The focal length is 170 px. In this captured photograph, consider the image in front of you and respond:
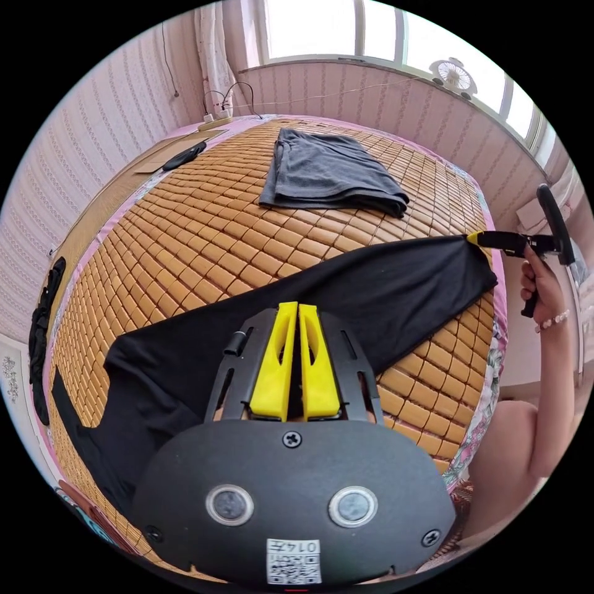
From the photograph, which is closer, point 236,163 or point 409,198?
point 409,198

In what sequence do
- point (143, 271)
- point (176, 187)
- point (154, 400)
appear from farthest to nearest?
point (176, 187) → point (143, 271) → point (154, 400)

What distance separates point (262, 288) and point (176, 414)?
0.198 meters

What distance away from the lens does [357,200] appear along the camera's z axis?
0.898 feet

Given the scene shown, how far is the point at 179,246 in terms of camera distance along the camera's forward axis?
10.59 inches

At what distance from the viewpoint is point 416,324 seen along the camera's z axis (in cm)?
19.3

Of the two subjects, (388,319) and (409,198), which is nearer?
(388,319)

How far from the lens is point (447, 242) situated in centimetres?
24.6

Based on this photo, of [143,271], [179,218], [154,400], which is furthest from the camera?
[179,218]

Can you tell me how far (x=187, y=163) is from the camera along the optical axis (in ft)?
1.405

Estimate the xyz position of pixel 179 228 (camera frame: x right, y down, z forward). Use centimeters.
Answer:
(-24.4, -15.2, 28.8)

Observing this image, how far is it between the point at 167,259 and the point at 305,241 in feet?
0.825

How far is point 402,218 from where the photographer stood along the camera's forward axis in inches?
10.66

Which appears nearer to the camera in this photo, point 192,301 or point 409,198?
point 192,301

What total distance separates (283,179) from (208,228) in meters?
0.173

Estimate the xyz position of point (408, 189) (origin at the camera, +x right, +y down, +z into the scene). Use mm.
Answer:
(260, -270, 310)

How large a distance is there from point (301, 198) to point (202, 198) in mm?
235

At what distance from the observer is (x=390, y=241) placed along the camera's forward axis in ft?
0.817

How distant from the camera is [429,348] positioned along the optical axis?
18.7 centimetres

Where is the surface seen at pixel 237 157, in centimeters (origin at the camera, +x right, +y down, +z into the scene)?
(-18.6, -43.8, 39.5)

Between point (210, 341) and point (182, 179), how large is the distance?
0.521 metres

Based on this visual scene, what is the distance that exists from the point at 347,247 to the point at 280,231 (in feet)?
0.355

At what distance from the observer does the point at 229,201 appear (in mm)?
306
